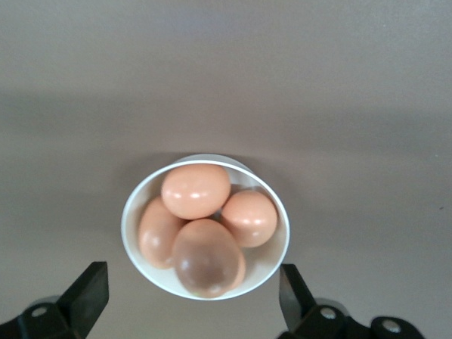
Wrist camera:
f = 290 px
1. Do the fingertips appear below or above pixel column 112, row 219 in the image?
below
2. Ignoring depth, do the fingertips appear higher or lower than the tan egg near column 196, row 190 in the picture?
lower
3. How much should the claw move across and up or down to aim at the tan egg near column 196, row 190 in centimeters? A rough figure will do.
0 left / 4 up
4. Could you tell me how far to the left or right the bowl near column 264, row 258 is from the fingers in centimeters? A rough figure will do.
5 right
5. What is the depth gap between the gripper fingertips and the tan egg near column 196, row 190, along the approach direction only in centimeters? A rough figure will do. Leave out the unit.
4
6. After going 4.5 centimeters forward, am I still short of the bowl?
yep
